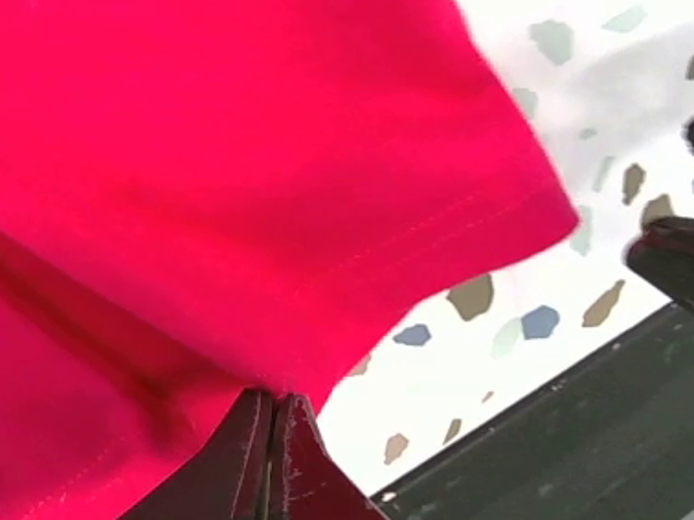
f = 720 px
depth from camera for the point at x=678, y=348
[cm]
Maybe 25.5 centimetres.

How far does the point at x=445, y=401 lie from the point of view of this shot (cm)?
Approximately 21.3 centimetres.

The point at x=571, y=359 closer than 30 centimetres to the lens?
Yes.

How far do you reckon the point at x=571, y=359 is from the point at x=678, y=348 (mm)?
My estimate is 49 millimetres.

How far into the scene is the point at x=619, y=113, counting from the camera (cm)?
Somewhere near 20.1 centimetres.

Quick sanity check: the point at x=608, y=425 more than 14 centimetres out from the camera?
Yes.

